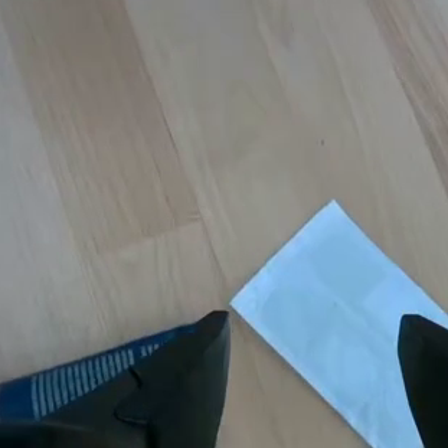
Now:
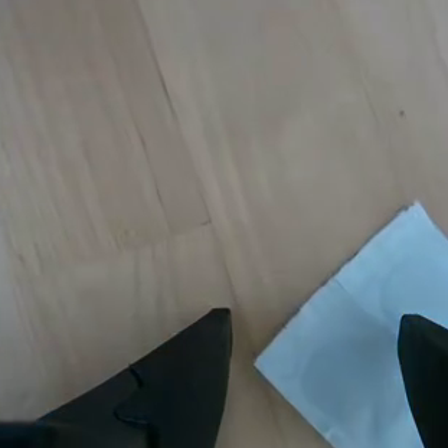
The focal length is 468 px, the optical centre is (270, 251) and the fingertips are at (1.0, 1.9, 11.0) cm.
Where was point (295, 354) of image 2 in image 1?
[258, 299]
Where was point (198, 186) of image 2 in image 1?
[193, 198]
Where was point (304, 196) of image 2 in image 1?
[260, 201]
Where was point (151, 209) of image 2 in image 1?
[163, 210]
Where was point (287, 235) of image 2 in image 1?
[250, 225]
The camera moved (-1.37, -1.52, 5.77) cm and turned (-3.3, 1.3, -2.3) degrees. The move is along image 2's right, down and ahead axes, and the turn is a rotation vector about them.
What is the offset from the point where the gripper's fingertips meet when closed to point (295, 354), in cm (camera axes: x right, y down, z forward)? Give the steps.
In image 1: (258, 299)
Lens distortion: small
Without the rotation = (258, 299) rotated by (3.3, -1.3, 2.3) degrees = (246, 271)
Disparity in y = 271 - 354 = -83 px
Pixels from centre = 271 - 251 = 20 px
Depth = (focal length * move down - pixels from centre * move ahead) / disparity = (468 * (-1.52) - 20 * 5.77) / (-83) = (-711.36 - 115.4) / (-83) = -826.76 / (-83) = 10.0 cm
Right of the camera = (x - centre x) * depth / focal length = (295 - 270) * 10.0 / 468 = 0.5 cm
Down from the camera = (y - centre y) * depth / focal length = (354 - 251) * 10.0 / 468 = 2.2 cm
From the fingertips = (right, down, depth) - fingertips = (0.5, 2.2, 10.0) - (1.0, 1.9, 11.0) = (-0.5, 0.3, -1.0) cm
Between the fingers? yes
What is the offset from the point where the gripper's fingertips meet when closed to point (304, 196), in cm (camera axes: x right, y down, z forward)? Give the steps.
In image 1: (260, 201)
Lens distortion: small
Without the rotation = (260, 201) rotated by (3.3, -1.3, 2.3) degrees = (252, 173)
Disparity in x = 252 - 304 = -52 px
Pixels from centre = 252 - 270 = -18 px
Depth = (focal length * move right - pixels from centre * move ahead) / disparity = (468 * (-1.37) - (-18) * 5.77) / (-52) = (-641.16 - (-103.86)) / (-52) = -537.3 / (-52) = 10.3 cm
Right of the camera = (x - centre x) * depth / focal length = (304 - 270) * 10.3 / 468 = 0.7 cm
Down from the camera = (y - centre y) * depth / focal length = (196 - 251) * 10.3 / 468 = -1.2 cm
From the fingertips = (right, down, depth) - fingertips = (0.7, -1.2, 10.3) - (1.0, 1.9, 11.0) = (-0.3, -3.1, -0.7) cm
Between the fingers? no
